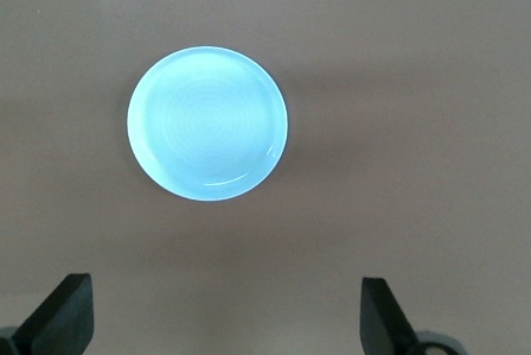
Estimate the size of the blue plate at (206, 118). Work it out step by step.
Real span ≈ 18.6 cm
Edge pixels: (127, 123), (287, 123)
Span in the image = 287 − 127 = 160 px
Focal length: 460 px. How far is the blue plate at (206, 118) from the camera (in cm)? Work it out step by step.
Depth = focal length × real span / span in the image = 460 × 18.6 / 160 = 53.5 cm
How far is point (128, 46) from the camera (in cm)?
52.5
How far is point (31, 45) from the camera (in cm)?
52.0
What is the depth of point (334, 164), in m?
0.570
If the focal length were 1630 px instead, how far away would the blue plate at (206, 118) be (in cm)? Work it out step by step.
Depth = focal length × real span / span in the image = 1630 × 18.6 / 160 = 189.5 cm
